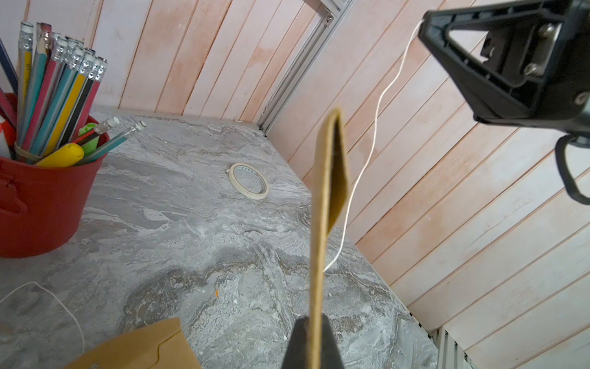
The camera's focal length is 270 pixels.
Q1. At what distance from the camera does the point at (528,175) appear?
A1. 55.5 centimetres

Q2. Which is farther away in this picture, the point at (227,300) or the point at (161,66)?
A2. The point at (161,66)

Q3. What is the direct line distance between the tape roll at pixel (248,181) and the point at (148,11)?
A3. 32.6 centimetres

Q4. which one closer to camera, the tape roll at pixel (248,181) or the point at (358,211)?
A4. The tape roll at pixel (248,181)

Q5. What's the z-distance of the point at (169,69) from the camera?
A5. 55.0 centimetres

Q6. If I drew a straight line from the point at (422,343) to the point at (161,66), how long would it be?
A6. 74.5 centimetres

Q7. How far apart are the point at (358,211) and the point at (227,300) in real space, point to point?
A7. 47.3 centimetres

